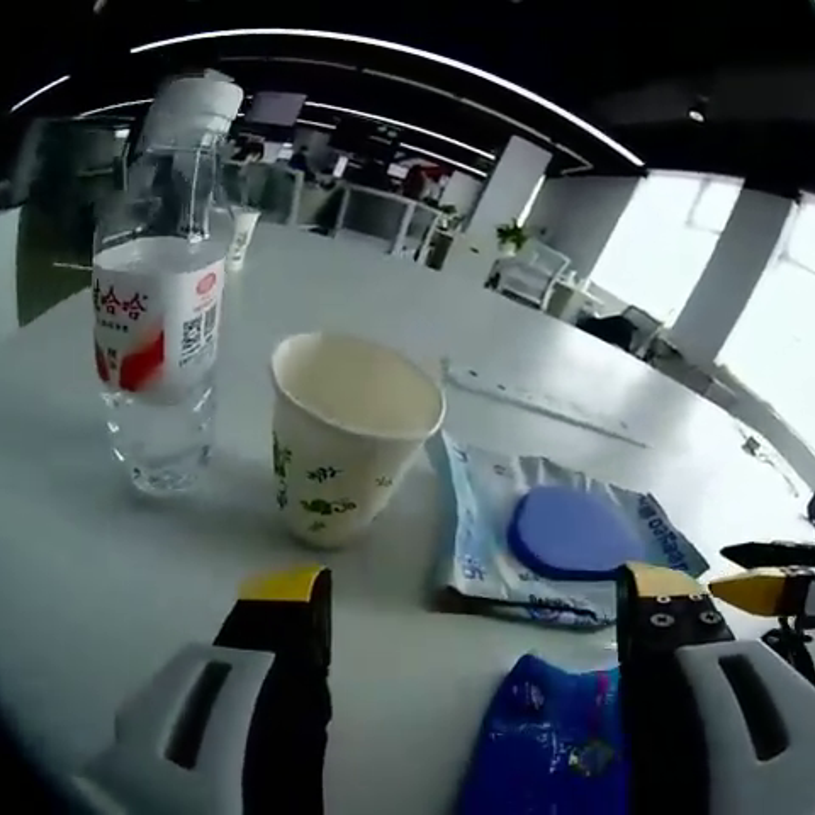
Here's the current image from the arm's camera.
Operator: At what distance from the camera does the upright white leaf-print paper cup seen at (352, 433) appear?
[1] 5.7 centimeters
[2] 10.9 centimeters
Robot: 2
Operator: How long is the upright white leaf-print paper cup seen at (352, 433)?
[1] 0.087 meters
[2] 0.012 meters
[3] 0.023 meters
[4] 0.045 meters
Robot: 1
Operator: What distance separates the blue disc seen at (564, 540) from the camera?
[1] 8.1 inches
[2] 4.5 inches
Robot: 1
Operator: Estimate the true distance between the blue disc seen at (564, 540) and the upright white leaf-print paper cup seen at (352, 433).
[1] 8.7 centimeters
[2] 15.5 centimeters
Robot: 2
